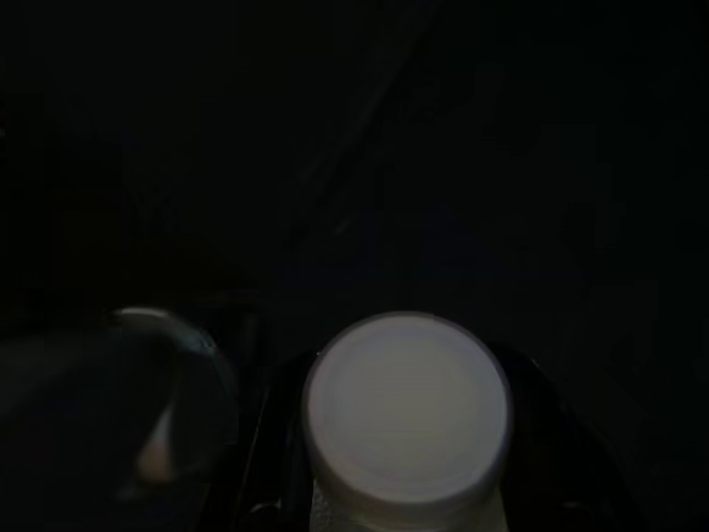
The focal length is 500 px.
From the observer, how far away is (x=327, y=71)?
25.18 inches

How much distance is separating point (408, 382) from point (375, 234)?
1.904 feet

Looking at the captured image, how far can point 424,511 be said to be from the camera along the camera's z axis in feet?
0.23

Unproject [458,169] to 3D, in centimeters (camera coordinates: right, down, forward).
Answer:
(14.1, -13.1, 66.9)

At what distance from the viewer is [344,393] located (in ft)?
0.24

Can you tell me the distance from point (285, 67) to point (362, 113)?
0.375ft

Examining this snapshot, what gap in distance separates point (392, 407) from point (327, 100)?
616 millimetres

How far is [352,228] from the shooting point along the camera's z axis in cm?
64.7

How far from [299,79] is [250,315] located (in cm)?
31.0

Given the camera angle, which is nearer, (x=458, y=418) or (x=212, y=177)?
(x=458, y=418)

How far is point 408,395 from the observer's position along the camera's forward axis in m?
0.07

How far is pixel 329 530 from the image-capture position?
7.7 cm

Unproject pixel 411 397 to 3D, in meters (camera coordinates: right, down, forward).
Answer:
(0.008, 0.019, 0.073)

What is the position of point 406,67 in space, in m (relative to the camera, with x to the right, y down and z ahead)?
(0.069, -0.266, 0.657)

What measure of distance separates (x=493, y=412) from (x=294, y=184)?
1.920ft

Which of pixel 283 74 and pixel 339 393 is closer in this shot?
pixel 339 393

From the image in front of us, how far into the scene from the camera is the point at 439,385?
7.5cm

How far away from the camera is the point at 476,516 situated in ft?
0.24

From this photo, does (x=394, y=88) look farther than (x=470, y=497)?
Yes

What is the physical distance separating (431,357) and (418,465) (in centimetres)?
1.7

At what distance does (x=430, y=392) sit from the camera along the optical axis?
0.07m
